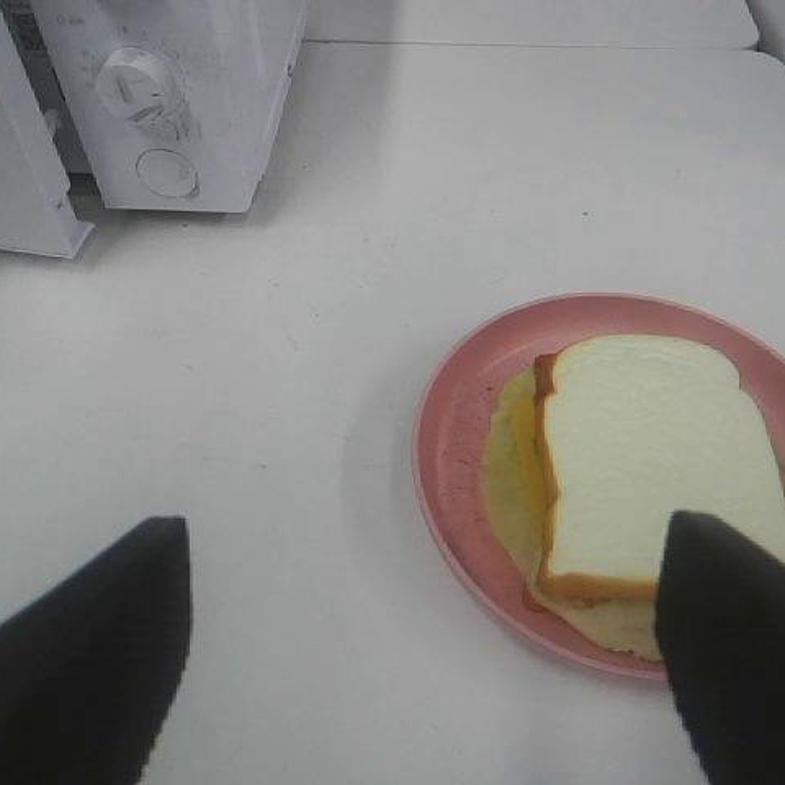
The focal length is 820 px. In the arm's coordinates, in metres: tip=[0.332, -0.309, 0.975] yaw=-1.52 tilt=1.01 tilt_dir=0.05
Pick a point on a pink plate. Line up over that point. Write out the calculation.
Pink plate: at (460, 442)
Spot straight below the gripper: below the image
Gap right in the image ~ 0.027 m
Gap up in the image ~ 0.171 m
Image right, in the arm's axes = (cos(yaw), sin(yaw)) = (cos(-1.52), sin(-1.52)) = (0.051, -0.999)
Image up, in the arm's axes = (-sin(yaw), cos(yaw)) = (0.999, 0.051)
Move = gap right * image right + gap up * image up = 0.027 * (0.051, -0.999) + 0.171 * (0.999, 0.051) = (0.172, -0.018) m
New position = tip + move = (0.332, -0.309) + (0.172, -0.018) = (0.504, -0.327) m
Distance to move = sqrt(0.172**2 + (-0.018)**2) = 0.173 m
Lined up already (within 0.02 m)? 0.173 >= 0.02, so no
